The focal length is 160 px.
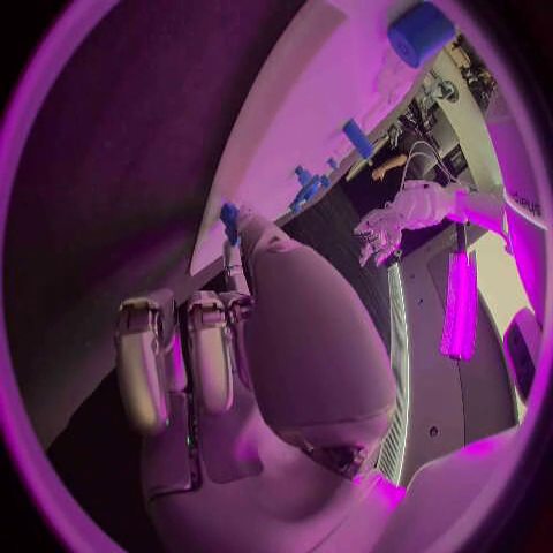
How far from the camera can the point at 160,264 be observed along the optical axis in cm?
11.0

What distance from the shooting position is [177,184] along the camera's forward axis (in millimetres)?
69

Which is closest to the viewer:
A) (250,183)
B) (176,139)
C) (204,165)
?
(176,139)

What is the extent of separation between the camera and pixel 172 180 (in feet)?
0.209

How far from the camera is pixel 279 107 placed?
0.065 m

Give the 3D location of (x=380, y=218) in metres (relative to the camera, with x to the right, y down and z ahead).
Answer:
(0.302, -0.131, 0.358)

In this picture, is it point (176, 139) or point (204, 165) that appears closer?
point (176, 139)

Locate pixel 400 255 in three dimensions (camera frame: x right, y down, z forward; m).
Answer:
(2.392, -0.327, 2.302)

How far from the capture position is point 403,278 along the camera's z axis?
1.996m

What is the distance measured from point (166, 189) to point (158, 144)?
0.024 metres

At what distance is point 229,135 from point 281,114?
31 mm

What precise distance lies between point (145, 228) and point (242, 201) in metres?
0.084

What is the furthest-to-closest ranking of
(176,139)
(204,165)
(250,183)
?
(250,183), (204,165), (176,139)

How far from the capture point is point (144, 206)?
2.36 inches

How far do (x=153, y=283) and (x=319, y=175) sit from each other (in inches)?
12.98

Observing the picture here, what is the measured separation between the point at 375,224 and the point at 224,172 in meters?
0.425

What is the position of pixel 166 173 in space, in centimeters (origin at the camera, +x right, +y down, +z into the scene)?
(-5.0, -3.9, 5.8)

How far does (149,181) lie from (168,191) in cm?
1.5

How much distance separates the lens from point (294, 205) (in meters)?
0.299

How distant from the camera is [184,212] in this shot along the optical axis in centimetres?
9.1

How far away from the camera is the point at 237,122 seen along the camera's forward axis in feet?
0.201
